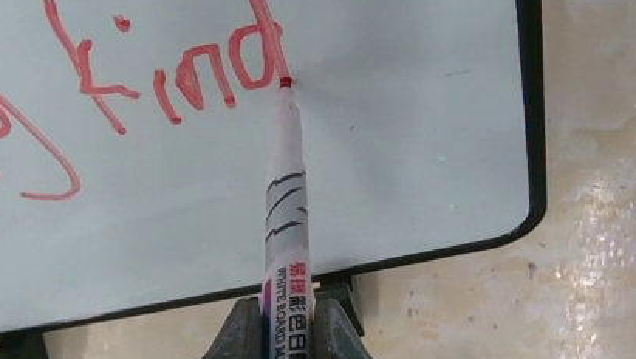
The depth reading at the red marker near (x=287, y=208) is 147 millimeters.
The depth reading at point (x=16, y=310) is 272 millimeters.
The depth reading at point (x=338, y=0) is 170 millimeters.
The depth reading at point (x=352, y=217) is 234 millimeters.
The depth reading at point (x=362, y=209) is 231 millimeters.
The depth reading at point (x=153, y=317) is 300 millimeters.
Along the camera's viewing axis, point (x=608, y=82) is 262 millimeters out.
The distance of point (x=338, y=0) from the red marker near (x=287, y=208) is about 57 millimeters.
